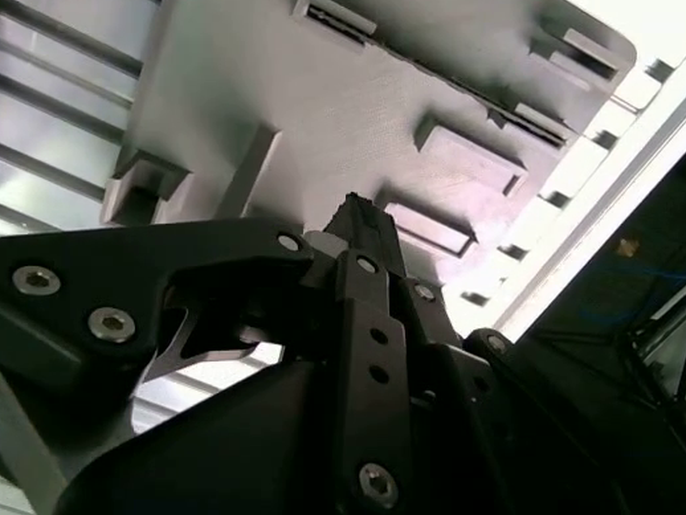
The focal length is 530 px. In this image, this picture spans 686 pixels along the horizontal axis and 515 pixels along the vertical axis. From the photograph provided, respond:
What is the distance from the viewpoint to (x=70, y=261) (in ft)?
0.27

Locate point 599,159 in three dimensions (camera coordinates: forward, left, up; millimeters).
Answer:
(290, -139, 53)

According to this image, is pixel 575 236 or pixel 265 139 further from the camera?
pixel 575 236

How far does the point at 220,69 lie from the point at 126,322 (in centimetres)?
21.4

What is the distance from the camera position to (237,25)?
0.821ft

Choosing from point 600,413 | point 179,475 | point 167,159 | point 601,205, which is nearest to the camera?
point 179,475

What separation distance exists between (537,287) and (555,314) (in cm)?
104.3

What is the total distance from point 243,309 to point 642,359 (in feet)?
4.43

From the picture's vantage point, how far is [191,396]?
0.39m

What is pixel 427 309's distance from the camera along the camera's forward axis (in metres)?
0.12

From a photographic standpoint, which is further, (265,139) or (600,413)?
(600,413)

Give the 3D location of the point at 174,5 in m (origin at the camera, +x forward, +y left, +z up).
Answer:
(0.246, 0.081, 0.120)

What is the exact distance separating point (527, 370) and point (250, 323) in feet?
0.21

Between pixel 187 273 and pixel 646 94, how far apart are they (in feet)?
0.88

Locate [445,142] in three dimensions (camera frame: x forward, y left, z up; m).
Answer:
(0.267, -0.051, 0.058)

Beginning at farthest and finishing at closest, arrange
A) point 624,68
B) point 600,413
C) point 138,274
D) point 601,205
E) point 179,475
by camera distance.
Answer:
point 600,413 > point 601,205 > point 624,68 > point 138,274 > point 179,475

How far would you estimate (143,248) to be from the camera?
92mm

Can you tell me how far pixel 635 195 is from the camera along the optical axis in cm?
30.0

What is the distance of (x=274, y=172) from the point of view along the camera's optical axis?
0.29m

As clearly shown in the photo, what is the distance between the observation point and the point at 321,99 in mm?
267

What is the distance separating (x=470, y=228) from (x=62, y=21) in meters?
0.24

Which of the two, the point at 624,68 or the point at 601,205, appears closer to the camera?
the point at 624,68

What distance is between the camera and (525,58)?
257 mm
